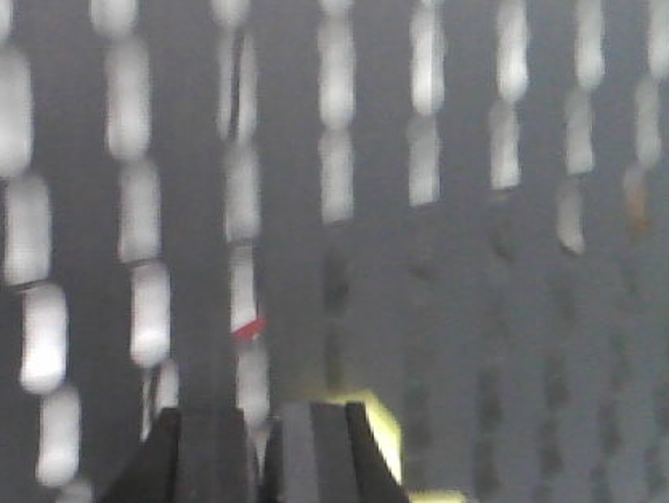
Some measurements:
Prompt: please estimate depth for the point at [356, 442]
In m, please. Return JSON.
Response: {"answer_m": 0.10}

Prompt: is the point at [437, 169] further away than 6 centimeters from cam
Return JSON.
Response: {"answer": true}

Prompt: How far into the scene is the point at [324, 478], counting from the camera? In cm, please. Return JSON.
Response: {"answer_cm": 9}

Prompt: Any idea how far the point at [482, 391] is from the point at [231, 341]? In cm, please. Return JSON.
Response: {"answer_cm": 5}

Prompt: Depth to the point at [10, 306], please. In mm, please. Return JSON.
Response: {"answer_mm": 113}

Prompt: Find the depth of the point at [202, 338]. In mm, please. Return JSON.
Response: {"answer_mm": 128}

